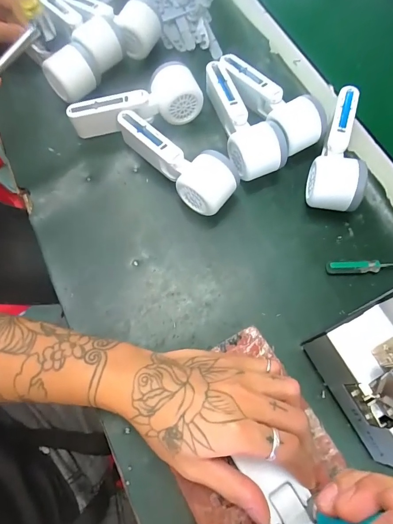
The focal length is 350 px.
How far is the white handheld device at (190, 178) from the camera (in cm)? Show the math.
Opposite edges: (121, 111), (220, 209)
Actual size ≈ 16.7 cm
Size in pixels = √((220 - 121)² + (209 - 111)²) = 139 px
Depth = focal length × actual size / size in pixels = 350 × 16.7 / 139 = 42.1 cm
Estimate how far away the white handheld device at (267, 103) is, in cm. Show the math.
Opposite edges: (231, 54), (310, 146)
Actual size ≈ 15.8 cm
Size in pixels = √((310 - 231)² + (146 - 54)²) = 121 px
Depth = focal length × actual size / size in pixels = 350 × 15.8 / 121 = 45.7 cm
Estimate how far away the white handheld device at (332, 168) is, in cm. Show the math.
Opposite edges: (354, 86), (330, 210)
Actual size ≈ 15.5 cm
Size in pixels = √((354 - 330)² + (210 - 86)²) = 126 px
Depth = focal length × actual size / size in pixels = 350 × 15.5 / 126 = 43.1 cm
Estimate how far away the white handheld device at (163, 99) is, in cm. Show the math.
Opposite edges: (78, 136), (197, 84)
Actual size ≈ 16.7 cm
Size in pixels = √((197 - 78)² + (136 - 84)²) = 130 px
Depth = focal length × actual size / size in pixels = 350 × 16.7 / 130 = 45.0 cm
